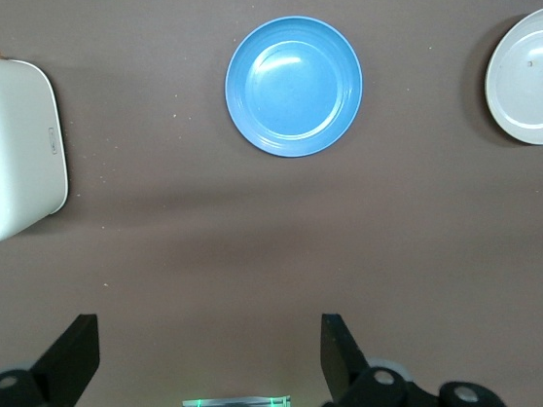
What's the actual width across the blue plate near (293,83) in m? Answer in JSON.
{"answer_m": 0.198}
Which has the lower depth value, the white toaster near (5,95) or the blue plate near (293,83)? Answer in JSON.
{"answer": "white toaster"}
